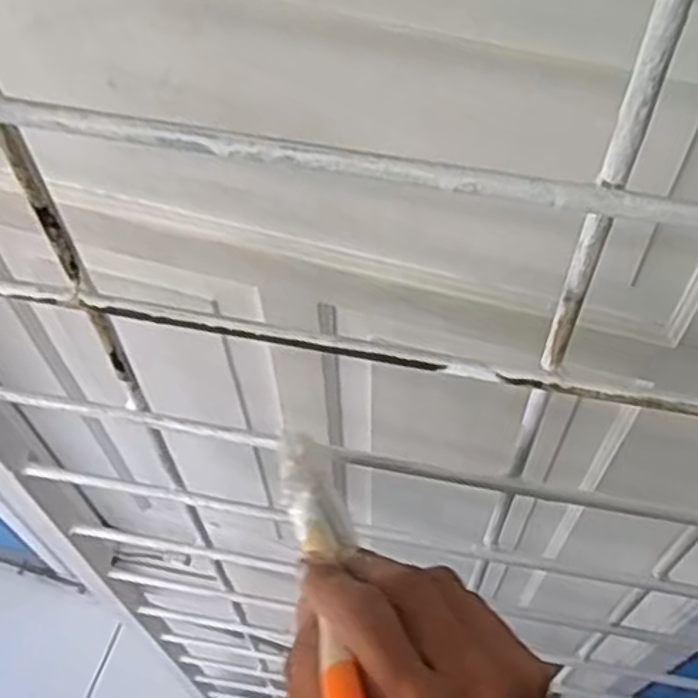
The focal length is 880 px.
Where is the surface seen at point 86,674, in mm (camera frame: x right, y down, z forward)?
(-422, 525, 1418)

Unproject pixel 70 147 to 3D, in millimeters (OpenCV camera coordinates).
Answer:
(-208, -151, 678)

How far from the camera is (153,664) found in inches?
56.29

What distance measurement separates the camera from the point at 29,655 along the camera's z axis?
1453 millimetres

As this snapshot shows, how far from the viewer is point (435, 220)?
2.036ft

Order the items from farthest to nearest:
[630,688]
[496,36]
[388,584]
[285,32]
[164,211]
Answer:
1. [630,688]
2. [164,211]
3. [285,32]
4. [496,36]
5. [388,584]

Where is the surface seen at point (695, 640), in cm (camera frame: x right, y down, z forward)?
(34.3, 28.8, 84.1)

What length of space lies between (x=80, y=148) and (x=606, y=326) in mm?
415

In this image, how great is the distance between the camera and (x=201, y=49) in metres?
0.556

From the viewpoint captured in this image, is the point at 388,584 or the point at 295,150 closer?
the point at 295,150

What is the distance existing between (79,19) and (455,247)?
11.11 inches

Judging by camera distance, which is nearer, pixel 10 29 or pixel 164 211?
pixel 10 29

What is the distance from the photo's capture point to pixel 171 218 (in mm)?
698

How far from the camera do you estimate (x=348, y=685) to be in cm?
28.3

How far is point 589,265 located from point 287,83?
1.030ft

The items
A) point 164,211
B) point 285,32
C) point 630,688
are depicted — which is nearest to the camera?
point 285,32

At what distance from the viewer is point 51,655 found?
1.445m

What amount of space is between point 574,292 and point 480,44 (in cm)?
21.4

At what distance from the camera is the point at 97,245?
75.2 centimetres

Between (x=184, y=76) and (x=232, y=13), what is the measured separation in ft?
0.210

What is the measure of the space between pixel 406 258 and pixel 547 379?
30.8cm

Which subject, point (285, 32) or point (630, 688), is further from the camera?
point (630, 688)

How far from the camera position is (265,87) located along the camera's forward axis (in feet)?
1.857
